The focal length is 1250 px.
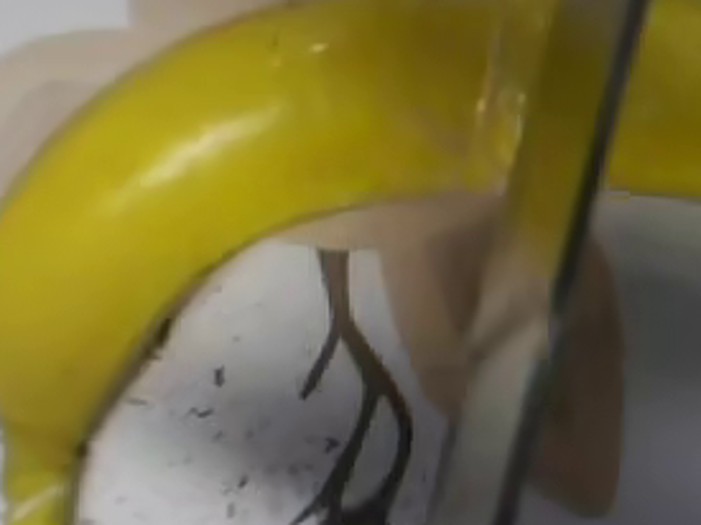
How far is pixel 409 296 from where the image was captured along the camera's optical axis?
9.29 inches

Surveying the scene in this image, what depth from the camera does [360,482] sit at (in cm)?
24.0

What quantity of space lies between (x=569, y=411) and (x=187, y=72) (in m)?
0.096

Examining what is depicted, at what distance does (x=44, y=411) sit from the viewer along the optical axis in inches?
8.69

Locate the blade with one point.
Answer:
[577,141]

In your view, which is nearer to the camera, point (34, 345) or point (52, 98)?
point (34, 345)

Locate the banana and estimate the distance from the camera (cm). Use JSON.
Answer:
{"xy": [207, 154], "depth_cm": 20.5}

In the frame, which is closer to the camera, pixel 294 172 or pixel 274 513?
pixel 294 172

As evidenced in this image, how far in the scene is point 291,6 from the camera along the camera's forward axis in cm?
21.1

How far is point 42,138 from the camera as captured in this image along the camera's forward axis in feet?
0.782

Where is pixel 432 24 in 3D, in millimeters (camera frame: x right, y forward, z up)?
(13, 204, 39)

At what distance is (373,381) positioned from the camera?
23.8cm

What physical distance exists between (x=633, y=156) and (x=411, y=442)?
0.072 meters

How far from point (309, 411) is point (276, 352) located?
1.3cm

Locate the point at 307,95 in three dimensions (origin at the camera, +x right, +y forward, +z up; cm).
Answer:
(-0.7, 20.4, 2.7)

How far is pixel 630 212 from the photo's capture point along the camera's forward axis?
0.767ft

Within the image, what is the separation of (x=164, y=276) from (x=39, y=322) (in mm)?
23

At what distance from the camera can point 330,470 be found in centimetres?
24.0
